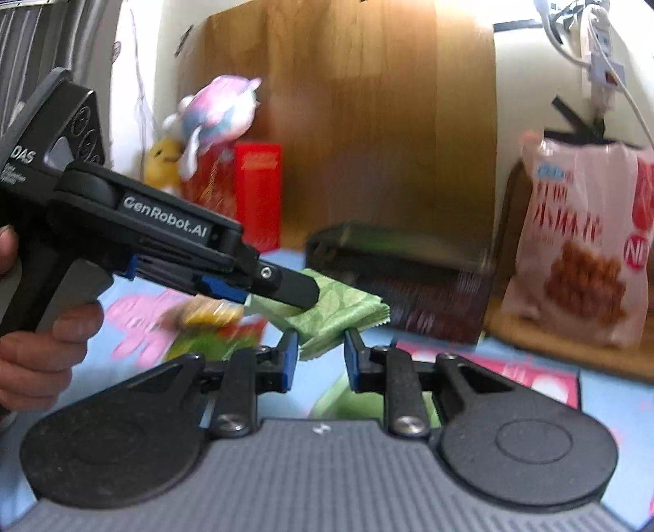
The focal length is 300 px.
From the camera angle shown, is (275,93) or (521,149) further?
(275,93)

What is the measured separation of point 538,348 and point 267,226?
0.451 meters

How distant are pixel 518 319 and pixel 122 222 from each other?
385mm

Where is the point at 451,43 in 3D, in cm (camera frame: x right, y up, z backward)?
(19.0, 31.4, -32.3)

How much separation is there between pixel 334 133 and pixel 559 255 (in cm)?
38.1

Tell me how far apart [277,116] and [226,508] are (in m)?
0.592

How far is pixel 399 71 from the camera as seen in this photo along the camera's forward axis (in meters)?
0.379

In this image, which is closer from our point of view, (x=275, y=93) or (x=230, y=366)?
(x=230, y=366)

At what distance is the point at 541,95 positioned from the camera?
0.294 m

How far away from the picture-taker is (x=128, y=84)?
0.656 metres

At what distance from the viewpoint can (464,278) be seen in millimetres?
263

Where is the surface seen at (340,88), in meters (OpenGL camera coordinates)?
(0.036, 0.286, -0.442)

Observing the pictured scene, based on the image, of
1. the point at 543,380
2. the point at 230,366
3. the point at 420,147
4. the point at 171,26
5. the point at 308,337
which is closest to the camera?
the point at 230,366

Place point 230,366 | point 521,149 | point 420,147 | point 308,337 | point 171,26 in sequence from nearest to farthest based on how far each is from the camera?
point 230,366 < point 308,337 < point 521,149 < point 420,147 < point 171,26

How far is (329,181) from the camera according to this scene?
50.9 cm

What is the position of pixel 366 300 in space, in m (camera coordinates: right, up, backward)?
(0.025, -0.019, -0.155)

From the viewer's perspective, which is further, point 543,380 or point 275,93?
point 275,93

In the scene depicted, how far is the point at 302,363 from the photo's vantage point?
256 millimetres

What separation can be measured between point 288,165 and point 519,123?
40.2 cm

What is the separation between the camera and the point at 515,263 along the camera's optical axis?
35.8cm

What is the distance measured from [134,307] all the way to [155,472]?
0.356m

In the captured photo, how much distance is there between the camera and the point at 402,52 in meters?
0.367

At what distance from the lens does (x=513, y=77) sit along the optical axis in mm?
306
